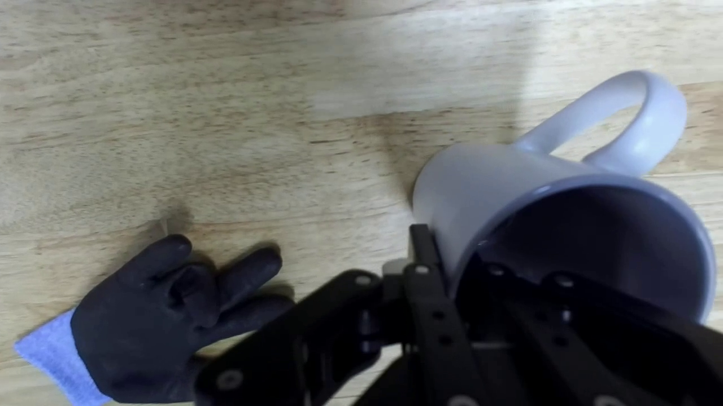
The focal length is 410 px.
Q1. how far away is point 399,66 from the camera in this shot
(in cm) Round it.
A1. 23 centimetres

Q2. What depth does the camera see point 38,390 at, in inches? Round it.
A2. 12 inches

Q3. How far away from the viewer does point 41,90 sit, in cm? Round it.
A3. 23 centimetres

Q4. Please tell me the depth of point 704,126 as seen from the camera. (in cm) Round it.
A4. 24 centimetres

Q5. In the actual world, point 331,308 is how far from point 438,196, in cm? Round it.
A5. 9 centimetres

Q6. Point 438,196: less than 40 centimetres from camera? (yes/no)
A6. Yes

